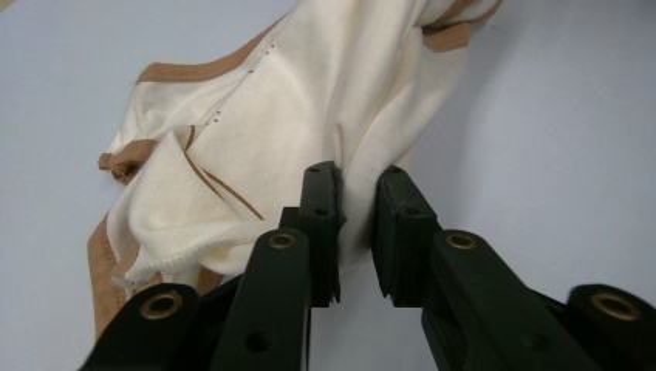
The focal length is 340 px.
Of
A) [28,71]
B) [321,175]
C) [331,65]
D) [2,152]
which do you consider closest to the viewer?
[321,175]

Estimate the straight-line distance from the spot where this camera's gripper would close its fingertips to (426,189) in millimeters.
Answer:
49

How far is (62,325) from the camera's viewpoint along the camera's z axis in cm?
14.5

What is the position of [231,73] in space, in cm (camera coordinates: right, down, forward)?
(-5.6, -6.5, 19.3)

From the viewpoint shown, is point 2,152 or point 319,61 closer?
point 319,61

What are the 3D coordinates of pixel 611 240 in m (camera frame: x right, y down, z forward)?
(0.109, 0.021, 0.127)

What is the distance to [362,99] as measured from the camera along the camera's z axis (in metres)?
0.101

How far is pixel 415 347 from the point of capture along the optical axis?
12.1cm

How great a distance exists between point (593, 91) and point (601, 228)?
0.071 meters

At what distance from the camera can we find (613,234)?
0.128 metres

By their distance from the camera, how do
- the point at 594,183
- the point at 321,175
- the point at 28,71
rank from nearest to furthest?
the point at 321,175, the point at 594,183, the point at 28,71

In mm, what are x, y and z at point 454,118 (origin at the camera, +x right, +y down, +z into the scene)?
(62, -33, 164)

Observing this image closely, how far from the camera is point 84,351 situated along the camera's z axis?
0.455 feet

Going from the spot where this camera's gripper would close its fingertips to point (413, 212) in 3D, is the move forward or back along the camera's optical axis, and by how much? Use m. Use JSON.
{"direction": "back", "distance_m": 0.036}

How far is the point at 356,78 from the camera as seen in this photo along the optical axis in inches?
4.02

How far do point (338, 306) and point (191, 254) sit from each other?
61 millimetres

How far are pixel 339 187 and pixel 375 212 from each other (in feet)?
0.040

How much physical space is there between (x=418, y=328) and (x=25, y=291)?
17.8 cm

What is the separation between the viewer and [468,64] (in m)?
0.179

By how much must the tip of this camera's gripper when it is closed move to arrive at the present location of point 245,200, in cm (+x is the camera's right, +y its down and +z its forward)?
(-3.9, -0.2, 0.4)

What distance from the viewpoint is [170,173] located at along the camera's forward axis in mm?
114

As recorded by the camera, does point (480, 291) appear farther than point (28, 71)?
No

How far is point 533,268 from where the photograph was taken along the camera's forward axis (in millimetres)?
127

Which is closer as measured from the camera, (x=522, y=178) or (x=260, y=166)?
(x=260, y=166)

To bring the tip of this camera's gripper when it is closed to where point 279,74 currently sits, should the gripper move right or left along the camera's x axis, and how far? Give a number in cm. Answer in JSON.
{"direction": "left", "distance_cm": 2.7}

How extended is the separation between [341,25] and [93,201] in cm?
15.4

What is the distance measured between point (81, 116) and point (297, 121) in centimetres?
16.8
